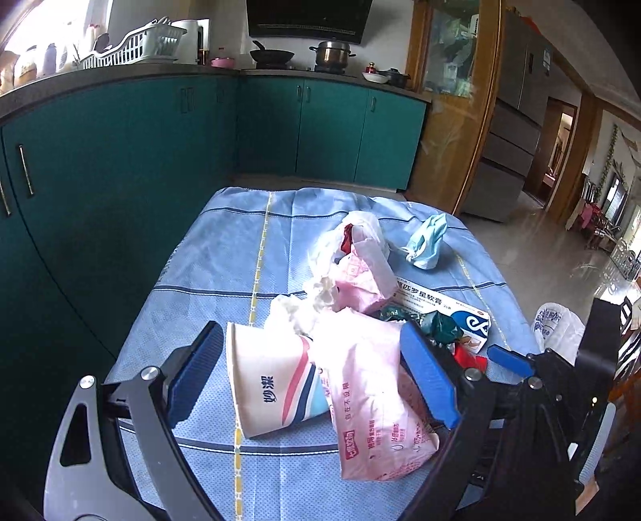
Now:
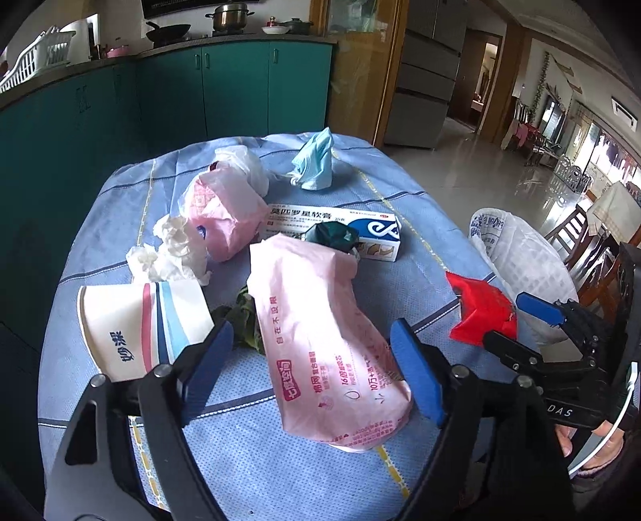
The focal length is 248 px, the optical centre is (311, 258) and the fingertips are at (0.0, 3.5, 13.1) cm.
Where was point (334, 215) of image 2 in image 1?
[443, 302]
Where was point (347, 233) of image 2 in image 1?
[455, 328]
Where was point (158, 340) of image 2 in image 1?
[302, 390]
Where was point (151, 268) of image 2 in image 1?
[295, 319]
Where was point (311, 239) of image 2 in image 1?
[427, 325]
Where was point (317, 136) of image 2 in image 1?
[433, 217]
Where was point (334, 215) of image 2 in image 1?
[444, 301]
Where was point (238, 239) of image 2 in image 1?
[369, 309]
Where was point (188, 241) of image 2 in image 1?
[333, 303]
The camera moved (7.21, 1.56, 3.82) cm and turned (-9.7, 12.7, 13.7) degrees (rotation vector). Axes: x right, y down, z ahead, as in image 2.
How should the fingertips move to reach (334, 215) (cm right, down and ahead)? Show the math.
Same point in image 1: (443, 302)
Lens distortion: too large to triangulate
Depth by eye ≈ 24.5 cm
Right of the camera = (x − centre x) × depth ÷ focal length = (334 − 311) × 24.5 ÷ 248 = 2.3 cm
Down from the camera = (y − centre y) × depth ÷ focal length = (215 − 258) × 24.5 ÷ 248 = -4.2 cm
Offset = (right, down, depth) − fingertips = (2.3, -4.2, 24.5) − (0.0, 3.5, 13.1) = (2.3, -7.7, 11.4) cm
If I closed now, would that point be between the fingertips? no
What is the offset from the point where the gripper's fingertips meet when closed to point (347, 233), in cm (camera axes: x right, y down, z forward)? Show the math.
Same point in image 1: (455, 328)
Lens distortion: too large to triangulate
Depth by eye ≈ 18.7 cm
Right of the camera = (x − centre x) × depth ÷ focal length = (347 − 311) × 18.7 ÷ 248 = 2.7 cm
Down from the camera = (y − centre y) × depth ÷ focal length = (233 − 258) × 18.7 ÷ 248 = -1.9 cm
Offset = (right, down, depth) − fingertips = (2.7, -1.9, 18.7) − (0.0, 3.5, 13.1) = (2.7, -5.4, 5.6) cm
If I closed now, would that point be between the fingertips? no
